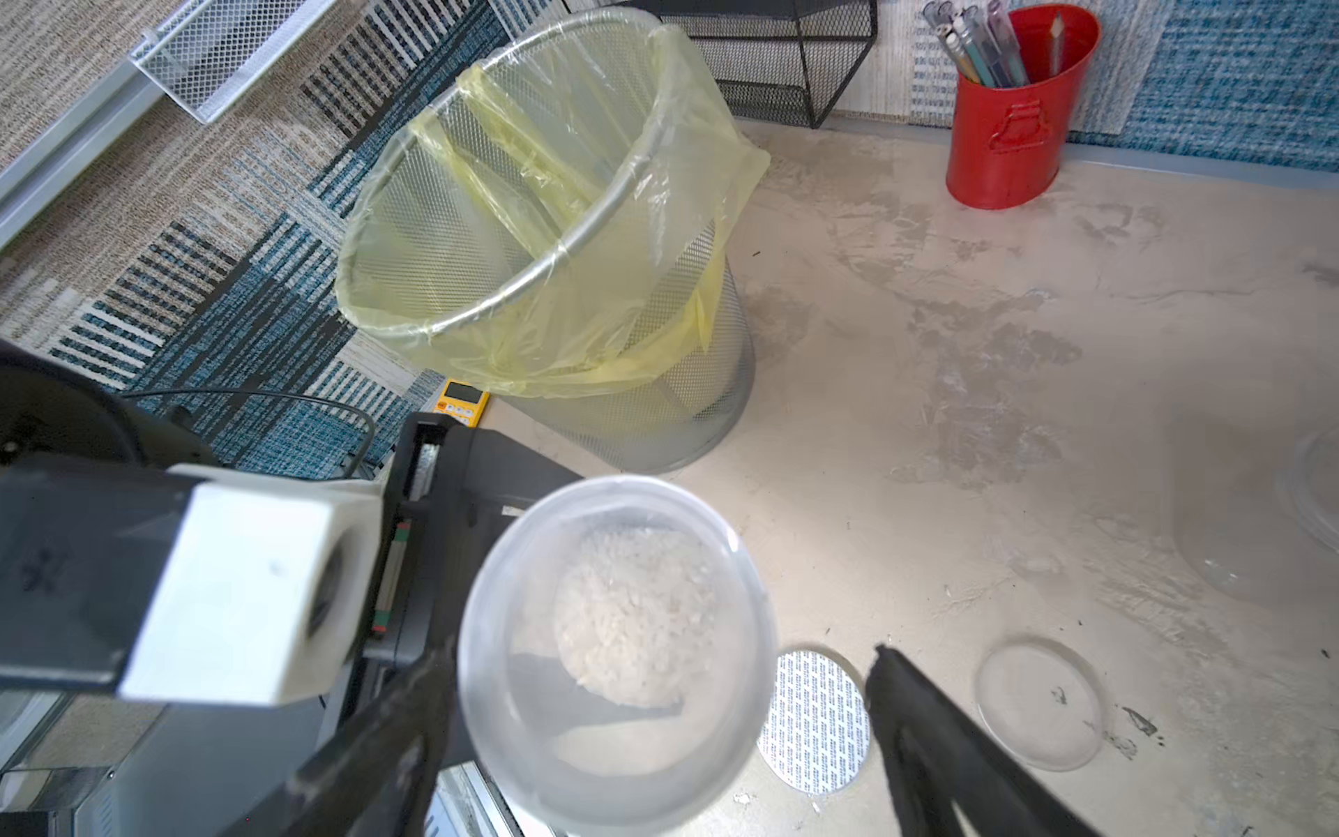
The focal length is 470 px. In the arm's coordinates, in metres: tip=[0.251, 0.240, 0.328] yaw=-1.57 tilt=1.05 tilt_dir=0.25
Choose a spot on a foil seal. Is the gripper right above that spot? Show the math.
Foil seal: pixel (815, 725)
Spot straight below the gripper: (834, 705)
Error right in the image ≈ -0.015 m
Error up in the image ≈ -0.012 m
Image right, in the arm's axes = (cos(yaw), sin(yaw)) = (cos(-1.57), sin(-1.57)) = (0.001, -1.000)
Image up, in the arm's axes = (-sin(yaw), cos(yaw)) = (1.000, 0.001)
Move = error right × image right + error up × image up = -0.015 × (0.001, -1.000) + (-0.012) × (1.000, 0.001) = (-0.012, 0.015) m
Target = tip + move = (0.251, 0.240) + (-0.012, 0.015) = (0.239, 0.255) m
Length of the move = √((-0.012)² + 0.015²) = 0.019 m
Lined up (within 0.02 m)? 0.019 < 0.02, so yes
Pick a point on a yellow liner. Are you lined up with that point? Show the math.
Yellow liner: pixel (651, 145)
Spot straight below the gripper: (834, 705)
Error right in the image ≈ -0.020 m
Error up in the image ≈ 0.223 m
Image right, in the arm's axes = (cos(yaw), sin(yaw)) = (cos(-1.57), sin(-1.57)) = (0.001, -1.000)
Image up, in the arm's axes = (-sin(yaw), cos(yaw)) = (1.000, 0.001)
Move = error right × image right + error up × image up = -0.020 × (0.001, -1.000) + 0.223 × (1.000, 0.001) = (0.223, 0.020) m
Target = tip + move = (0.251, 0.240) + (0.223, 0.020) = (0.474, 0.260) m
Length of the move = √(0.223² + 0.020²) = 0.224 m
Lined up (within 0.02 m)? 0.224 ≥ 0.02, so no
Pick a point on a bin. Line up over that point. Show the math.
Bin: pixel (565, 255)
Spot straight below the gripper: (834, 705)
Error right in the image ≈ -0.067 m
Error up in the image ≈ 0.174 m
Image right, in the arm's axes = (cos(yaw), sin(yaw)) = (cos(-1.57), sin(-1.57)) = (0.001, -1.000)
Image up, in the arm's axes = (-sin(yaw), cos(yaw)) = (1.000, 0.001)
Move = error right × image right + error up × image up = -0.067 × (0.001, -1.000) + 0.174 × (1.000, 0.001) = (0.174, 0.067) m
Target = tip + move = (0.251, 0.240) + (0.174, 0.067) = (0.425, 0.307) m
Length of the move = √(0.174² + 0.067²) = 0.186 m
Lined up before the move (within 0.02 m)? 0.186 ≥ 0.02, so no
